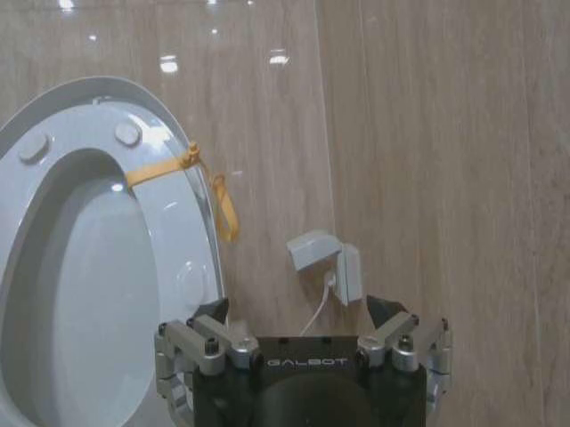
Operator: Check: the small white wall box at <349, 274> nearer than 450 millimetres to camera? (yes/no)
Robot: No.
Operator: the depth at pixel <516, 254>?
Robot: Approximately 281 millimetres.
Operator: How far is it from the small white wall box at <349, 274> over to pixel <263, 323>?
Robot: Best guess: 254 millimetres.
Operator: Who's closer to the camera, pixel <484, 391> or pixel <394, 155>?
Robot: The nearer one is pixel <484, 391>.
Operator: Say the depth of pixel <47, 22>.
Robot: It's 692 millimetres away.
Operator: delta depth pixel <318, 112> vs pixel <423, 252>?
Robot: Pixel <318, 112> is 373 millimetres farther back.
